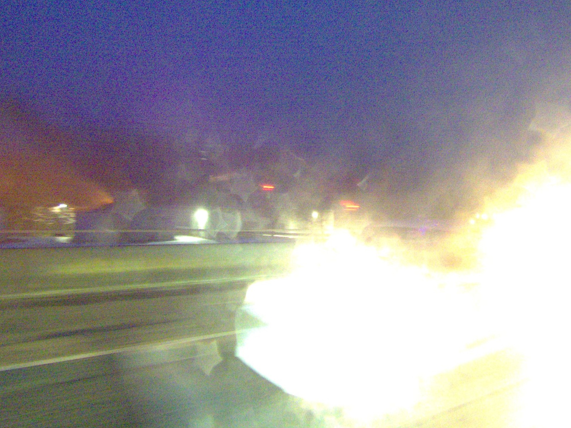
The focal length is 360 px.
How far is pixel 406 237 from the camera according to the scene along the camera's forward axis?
4.07 m

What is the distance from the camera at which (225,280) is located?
8076 mm

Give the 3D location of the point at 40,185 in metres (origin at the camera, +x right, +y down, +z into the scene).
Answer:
(-27.77, -3.06, 40.27)

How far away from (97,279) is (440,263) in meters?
6.09

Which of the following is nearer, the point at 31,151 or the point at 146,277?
the point at 146,277

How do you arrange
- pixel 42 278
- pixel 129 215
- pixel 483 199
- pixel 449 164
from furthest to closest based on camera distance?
pixel 483 199 > pixel 129 215 > pixel 449 164 > pixel 42 278

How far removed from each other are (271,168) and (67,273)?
422 inches

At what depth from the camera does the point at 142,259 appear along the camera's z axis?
7346mm

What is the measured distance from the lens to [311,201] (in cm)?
4793

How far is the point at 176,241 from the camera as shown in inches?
304

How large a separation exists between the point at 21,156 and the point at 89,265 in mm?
40760

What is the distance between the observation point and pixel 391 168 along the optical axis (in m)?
20.1

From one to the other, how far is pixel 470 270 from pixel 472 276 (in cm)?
14

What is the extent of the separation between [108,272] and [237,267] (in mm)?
2724

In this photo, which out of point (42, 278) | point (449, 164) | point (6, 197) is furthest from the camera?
point (6, 197)

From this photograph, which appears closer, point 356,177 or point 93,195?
point 356,177

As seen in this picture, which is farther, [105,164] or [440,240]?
[105,164]

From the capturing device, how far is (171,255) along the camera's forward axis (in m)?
7.66

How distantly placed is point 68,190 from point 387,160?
36.6 metres

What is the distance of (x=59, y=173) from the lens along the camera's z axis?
39593 millimetres

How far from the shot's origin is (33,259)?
6366mm

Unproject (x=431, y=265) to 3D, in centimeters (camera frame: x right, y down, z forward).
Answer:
(128, 43, 324)

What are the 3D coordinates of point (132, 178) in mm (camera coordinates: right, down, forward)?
(-18349, -4027, 42862)
